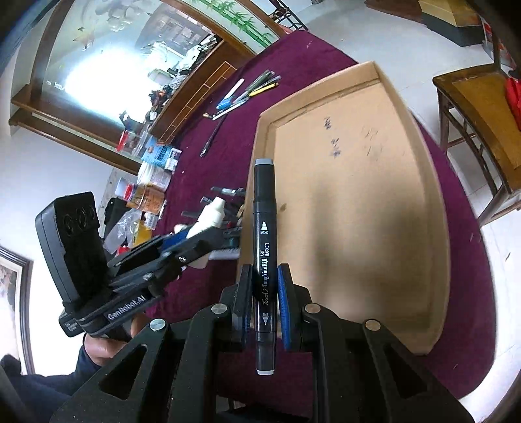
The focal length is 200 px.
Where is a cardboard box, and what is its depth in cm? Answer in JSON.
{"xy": [362, 231], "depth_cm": 17.4}
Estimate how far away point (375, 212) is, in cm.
16.8
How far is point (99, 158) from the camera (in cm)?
135.0
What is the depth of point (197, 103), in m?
1.142
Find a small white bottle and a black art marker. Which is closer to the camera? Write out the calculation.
Small white bottle: at (212, 215), depth ~ 16.8 cm
Black art marker: at (264, 204), depth ~ 12.2 cm
Depths: 12.2 < 16.8
Answer: black art marker
